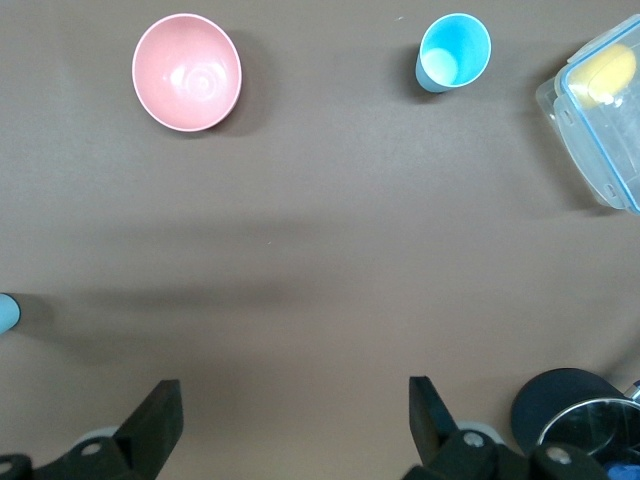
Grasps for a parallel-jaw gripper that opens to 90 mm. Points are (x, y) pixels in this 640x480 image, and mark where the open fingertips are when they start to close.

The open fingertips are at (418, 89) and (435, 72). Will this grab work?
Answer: Yes

